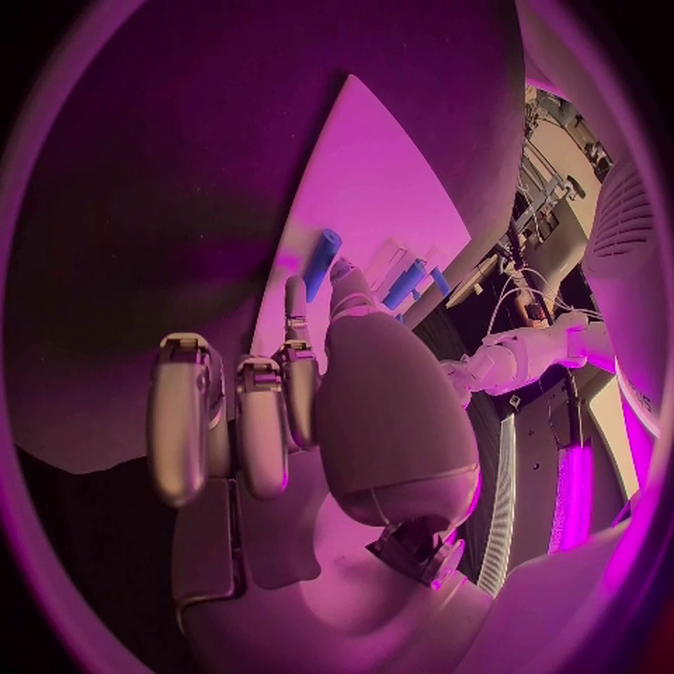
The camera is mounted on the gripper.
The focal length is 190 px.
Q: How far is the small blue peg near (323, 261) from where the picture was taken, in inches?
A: Approximately 4.9 inches.
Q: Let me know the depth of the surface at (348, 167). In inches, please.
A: Depth: 3.7 inches.
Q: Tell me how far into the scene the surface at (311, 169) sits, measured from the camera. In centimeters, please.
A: That's 8.4 centimeters.
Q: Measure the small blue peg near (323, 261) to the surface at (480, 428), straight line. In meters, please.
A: That's roughly 2.802 meters.
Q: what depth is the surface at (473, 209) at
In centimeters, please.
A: It's about 22.6 centimeters away.
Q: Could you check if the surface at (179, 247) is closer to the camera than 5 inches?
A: Yes.
